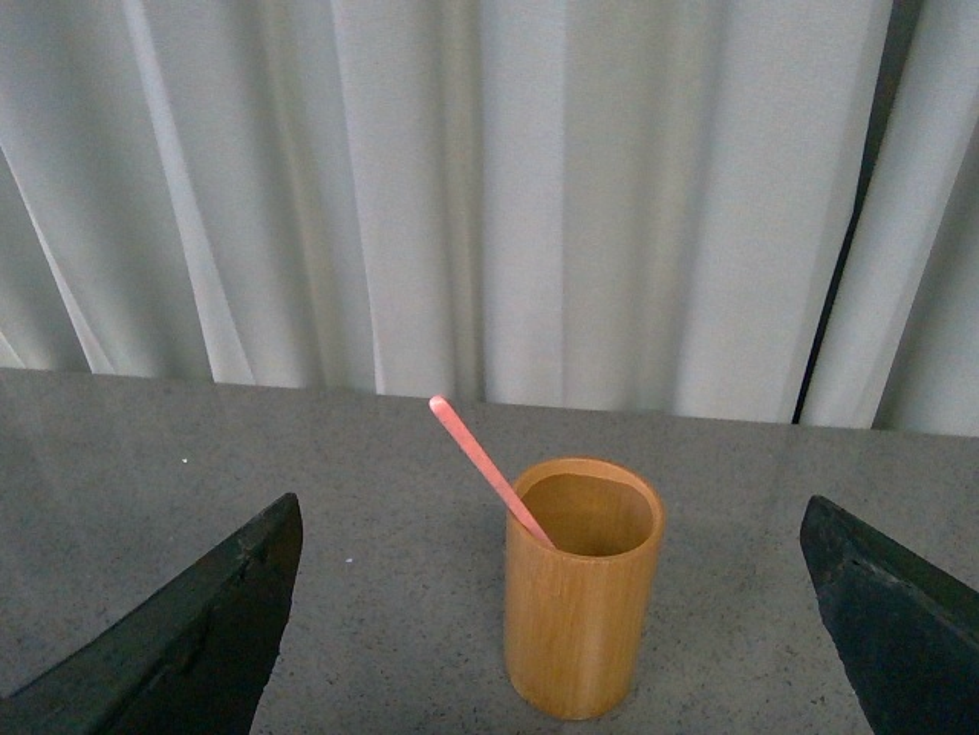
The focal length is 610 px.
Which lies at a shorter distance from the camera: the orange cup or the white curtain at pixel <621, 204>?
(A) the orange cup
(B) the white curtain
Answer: A
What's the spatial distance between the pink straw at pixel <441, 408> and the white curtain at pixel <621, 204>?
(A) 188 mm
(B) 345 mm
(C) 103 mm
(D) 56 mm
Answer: B
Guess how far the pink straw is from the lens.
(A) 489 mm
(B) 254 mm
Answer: B
